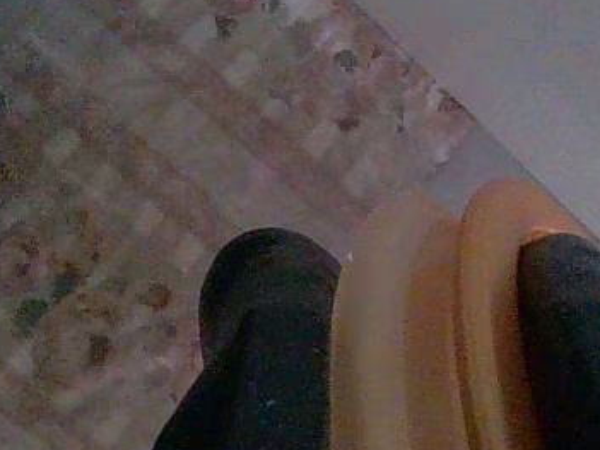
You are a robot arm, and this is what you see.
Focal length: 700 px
> How far into the scene is the point at column 457, row 291, counting from the camera (mm)?
74 millimetres.
> Figure out whether the patterned floor at pixel column 45, row 204 or the point at column 500, row 118 is nearer the camera.
The point at column 500, row 118.
> Camera distance of the point at column 482, row 206 (mm)?
88 millimetres.
> If you measured straight from the patterned floor at pixel column 45, row 204 to the point at column 101, row 308 with a ruler, what would you get (mm)?
112 millimetres.
